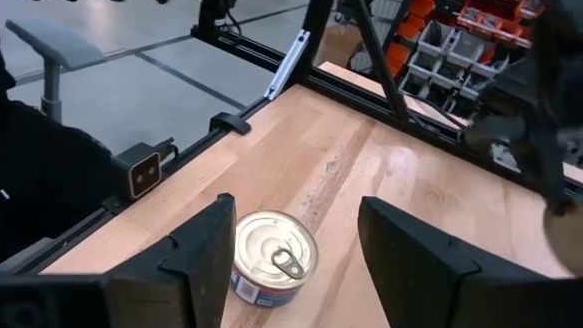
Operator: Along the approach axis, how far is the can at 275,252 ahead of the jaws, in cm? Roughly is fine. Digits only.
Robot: 15
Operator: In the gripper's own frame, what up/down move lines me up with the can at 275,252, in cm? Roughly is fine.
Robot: down by 13
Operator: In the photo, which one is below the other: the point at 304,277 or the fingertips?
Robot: the point at 304,277
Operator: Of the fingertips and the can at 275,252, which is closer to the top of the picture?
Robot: the fingertips
